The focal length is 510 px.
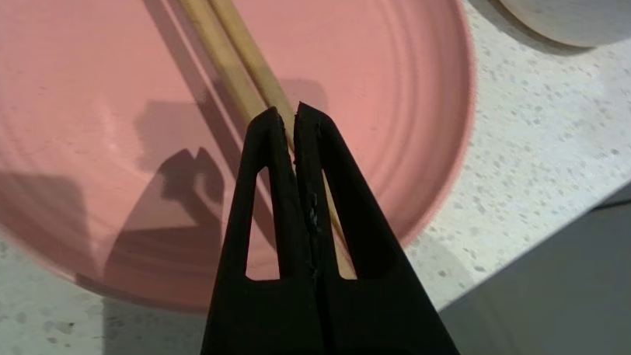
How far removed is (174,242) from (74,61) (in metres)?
0.073

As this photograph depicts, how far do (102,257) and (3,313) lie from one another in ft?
0.111

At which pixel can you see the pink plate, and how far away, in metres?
[54, 111], 0.161 metres

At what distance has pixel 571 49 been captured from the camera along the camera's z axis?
0.278m

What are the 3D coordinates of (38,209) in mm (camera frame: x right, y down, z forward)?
(-85, 10, 147)

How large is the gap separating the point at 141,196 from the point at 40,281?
4.1 centimetres

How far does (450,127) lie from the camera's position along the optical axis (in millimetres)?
200

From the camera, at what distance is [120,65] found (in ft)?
0.574

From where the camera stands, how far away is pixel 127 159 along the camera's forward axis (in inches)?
6.58

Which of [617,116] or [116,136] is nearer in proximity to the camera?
[116,136]

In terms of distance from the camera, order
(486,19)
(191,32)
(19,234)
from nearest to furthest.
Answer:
(19,234) → (191,32) → (486,19)

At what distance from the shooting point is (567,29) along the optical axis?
0.250 metres

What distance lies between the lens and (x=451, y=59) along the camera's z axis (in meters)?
0.209

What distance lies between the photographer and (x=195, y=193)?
6.81 inches

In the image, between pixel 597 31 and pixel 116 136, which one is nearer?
pixel 116 136

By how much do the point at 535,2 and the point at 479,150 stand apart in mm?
74

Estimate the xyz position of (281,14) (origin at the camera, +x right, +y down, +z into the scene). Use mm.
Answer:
(-14, -66, 202)

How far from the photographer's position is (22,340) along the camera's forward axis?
0.477 feet
